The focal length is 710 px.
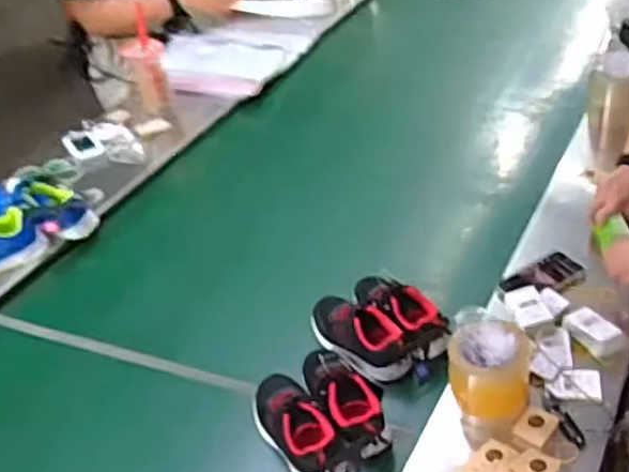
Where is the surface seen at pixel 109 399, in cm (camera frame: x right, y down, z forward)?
(-29.4, 24.9, 113.1)

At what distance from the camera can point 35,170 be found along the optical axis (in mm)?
1609

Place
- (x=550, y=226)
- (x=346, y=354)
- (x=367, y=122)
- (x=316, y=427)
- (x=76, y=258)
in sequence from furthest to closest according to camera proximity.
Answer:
(x=367, y=122) → (x=76, y=258) → (x=550, y=226) → (x=346, y=354) → (x=316, y=427)

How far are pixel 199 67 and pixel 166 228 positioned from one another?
393mm

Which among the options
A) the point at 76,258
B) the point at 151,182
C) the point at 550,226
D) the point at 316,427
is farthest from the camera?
the point at 151,182

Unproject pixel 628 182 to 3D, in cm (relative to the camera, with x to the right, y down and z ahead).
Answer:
(53.0, -9.8, 116.2)

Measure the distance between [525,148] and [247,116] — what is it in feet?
2.128

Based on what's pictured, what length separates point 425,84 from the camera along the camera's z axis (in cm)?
192.3

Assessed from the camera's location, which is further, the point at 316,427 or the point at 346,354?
the point at 346,354

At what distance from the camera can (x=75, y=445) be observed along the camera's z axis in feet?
3.564

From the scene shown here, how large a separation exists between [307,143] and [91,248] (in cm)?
54.1

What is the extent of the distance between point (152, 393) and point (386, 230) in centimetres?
58.4

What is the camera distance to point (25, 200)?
1.368 m

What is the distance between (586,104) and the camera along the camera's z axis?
1501mm

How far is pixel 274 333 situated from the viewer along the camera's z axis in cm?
124.0

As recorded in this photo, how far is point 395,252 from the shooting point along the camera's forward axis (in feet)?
4.693

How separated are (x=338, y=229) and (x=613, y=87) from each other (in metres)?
0.631

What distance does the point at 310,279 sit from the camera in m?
1.380

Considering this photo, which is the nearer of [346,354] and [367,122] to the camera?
[346,354]

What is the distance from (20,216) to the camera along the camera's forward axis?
1348mm

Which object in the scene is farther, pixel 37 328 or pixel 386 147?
pixel 386 147

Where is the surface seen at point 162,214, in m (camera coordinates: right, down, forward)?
(-0.274, -0.029, 1.501)

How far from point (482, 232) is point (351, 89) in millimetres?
655
